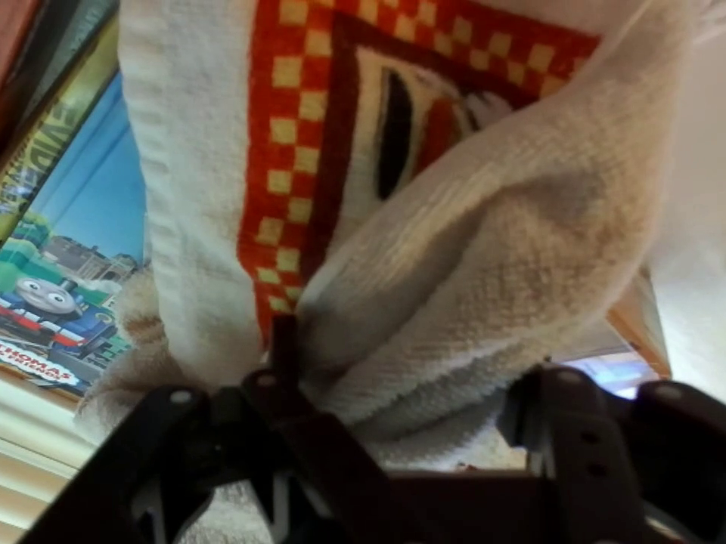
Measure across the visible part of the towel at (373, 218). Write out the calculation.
Actual size ≈ 12.2 cm
Edge pixels: (148, 196), (646, 245)
Size in pixels = √((646 − 148)² + (245 − 196)²) = 500 px
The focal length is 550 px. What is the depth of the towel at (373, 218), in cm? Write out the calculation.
Depth = focal length × actual size ÷ size in pixels = 550 × 12.2 ÷ 500 = 13.4 cm
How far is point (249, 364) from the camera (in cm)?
17.4
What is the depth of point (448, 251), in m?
0.12
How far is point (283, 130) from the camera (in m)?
0.14
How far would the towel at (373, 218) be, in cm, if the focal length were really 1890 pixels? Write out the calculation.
Depth = focal length × actual size ÷ size in pixels = 1890 × 12.2 ÷ 500 = 46.1 cm
